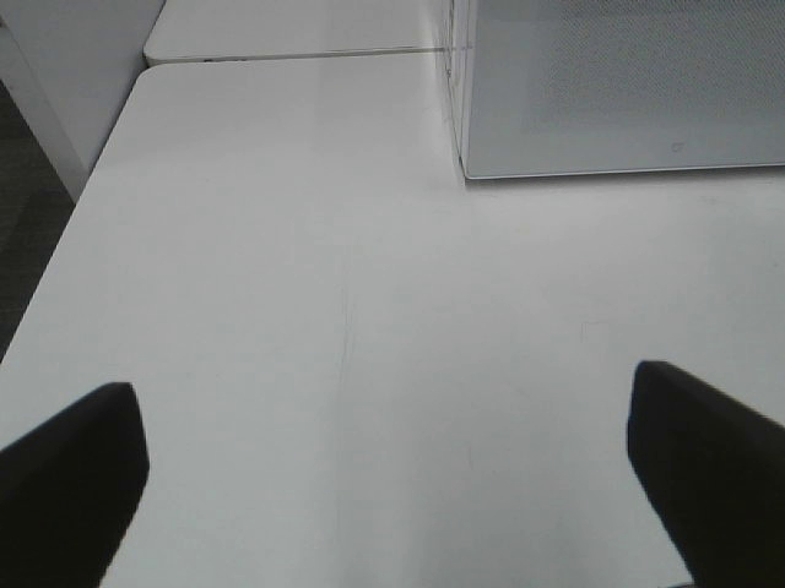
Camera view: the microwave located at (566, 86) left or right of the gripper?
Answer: right
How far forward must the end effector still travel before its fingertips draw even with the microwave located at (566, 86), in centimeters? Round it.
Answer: 39 cm
